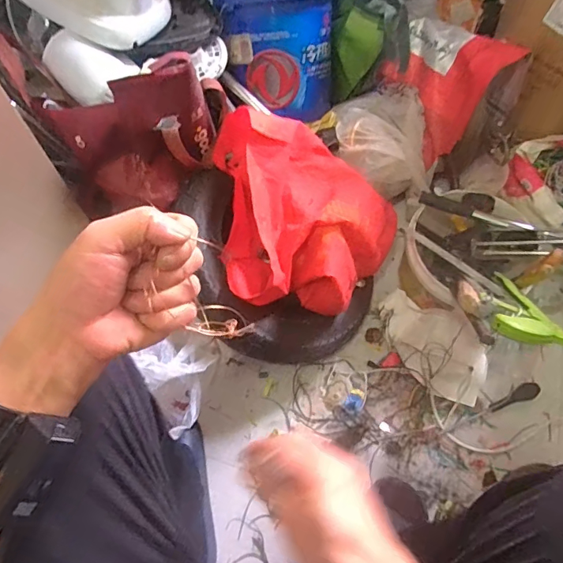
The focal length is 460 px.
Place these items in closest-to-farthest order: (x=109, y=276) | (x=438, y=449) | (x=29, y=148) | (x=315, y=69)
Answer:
(x=109, y=276)
(x=29, y=148)
(x=438, y=449)
(x=315, y=69)

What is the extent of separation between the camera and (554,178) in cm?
85.4

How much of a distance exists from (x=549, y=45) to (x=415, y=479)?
32.22 inches

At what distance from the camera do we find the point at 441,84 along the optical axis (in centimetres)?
91.5

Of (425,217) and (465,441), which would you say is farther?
(425,217)

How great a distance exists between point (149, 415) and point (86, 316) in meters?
0.205

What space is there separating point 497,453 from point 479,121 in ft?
2.001

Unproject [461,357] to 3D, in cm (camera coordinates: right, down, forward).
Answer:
(31.9, 13.4, 81.0)

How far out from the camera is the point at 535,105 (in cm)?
89.8

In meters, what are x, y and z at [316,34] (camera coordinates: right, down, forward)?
(0.066, -0.472, 0.878)

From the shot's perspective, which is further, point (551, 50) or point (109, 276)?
point (551, 50)

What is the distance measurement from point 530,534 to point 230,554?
507 millimetres

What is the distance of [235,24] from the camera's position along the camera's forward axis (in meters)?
0.847

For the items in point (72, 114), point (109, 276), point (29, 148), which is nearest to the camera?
point (109, 276)

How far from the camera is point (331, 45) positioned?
93.5cm

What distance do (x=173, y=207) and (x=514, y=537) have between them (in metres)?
0.654

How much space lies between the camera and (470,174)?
3.144 feet

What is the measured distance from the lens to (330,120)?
36.97 inches

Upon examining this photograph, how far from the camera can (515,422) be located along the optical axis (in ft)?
2.732

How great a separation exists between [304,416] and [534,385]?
0.428 metres

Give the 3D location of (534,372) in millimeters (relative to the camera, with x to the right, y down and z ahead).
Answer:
(483, 173, 872)

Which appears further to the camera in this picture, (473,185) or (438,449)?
(473,185)

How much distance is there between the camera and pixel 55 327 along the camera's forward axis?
29.2cm
